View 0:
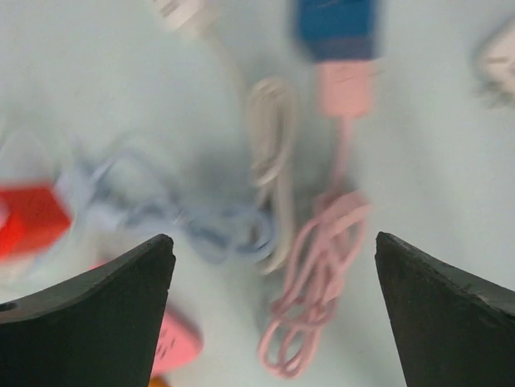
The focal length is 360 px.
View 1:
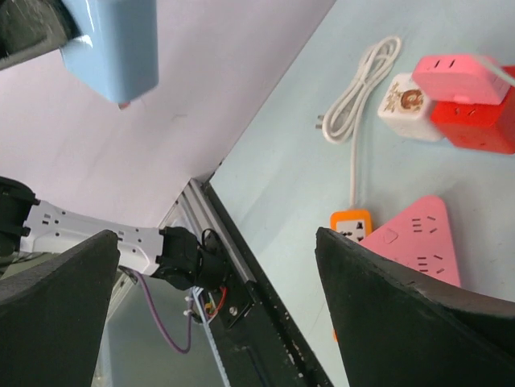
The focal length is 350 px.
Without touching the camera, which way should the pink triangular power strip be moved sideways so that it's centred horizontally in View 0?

right

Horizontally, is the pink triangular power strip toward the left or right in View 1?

right

